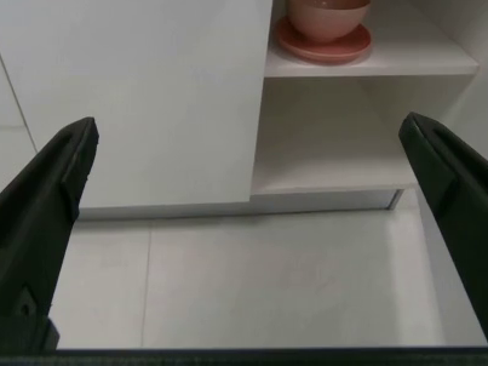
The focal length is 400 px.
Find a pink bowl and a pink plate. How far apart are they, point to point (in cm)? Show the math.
Pink bowl: at (317, 16), depth ≈ 65.1 cm
Pink plate: at (339, 51), depth ≈ 66.7 cm
Gap across the image ≈ 6.7 cm
Depth gap = 66.7 - 65.1 = 1.6 cm
Distance = √(gap across the image² + depth gap²) = √(6.7² + 1.6²) = 6.9 cm
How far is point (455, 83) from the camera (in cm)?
73.1
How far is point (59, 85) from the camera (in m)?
0.610
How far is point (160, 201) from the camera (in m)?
0.789
